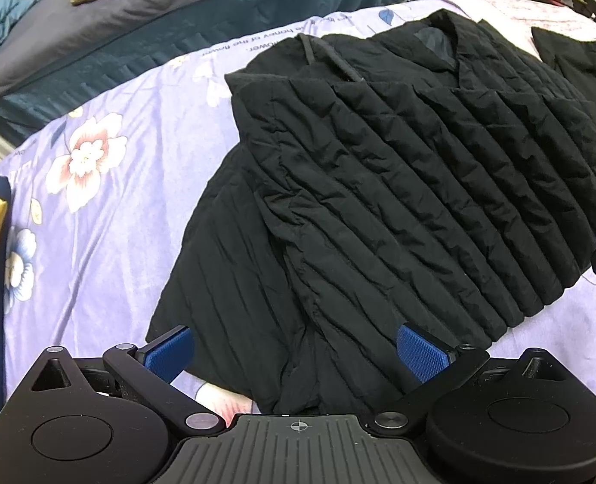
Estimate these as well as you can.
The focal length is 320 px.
Relative to the camera, the black quilted jacket at x=391, y=181 sits at a depth of 210 millimeters.
The depth of the lilac flowered sheet at x=111, y=215 is 344 millimeters.
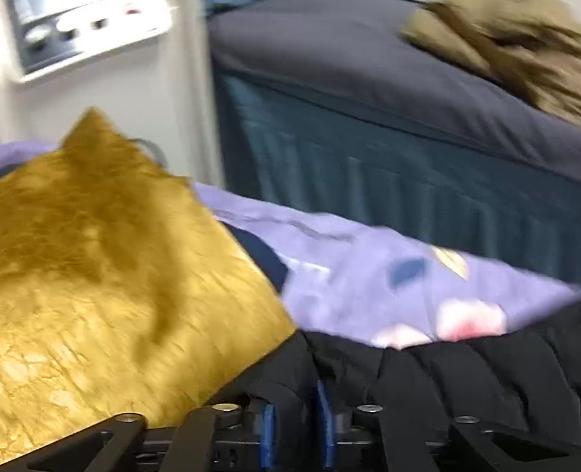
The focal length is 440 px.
Relative to the camera, the olive garment at x=579, y=62 sits at a depth of 655 millimeters.
The depth of the mustard-gold crackle-patterned cushion at x=13, y=306 is 215 millimeters.
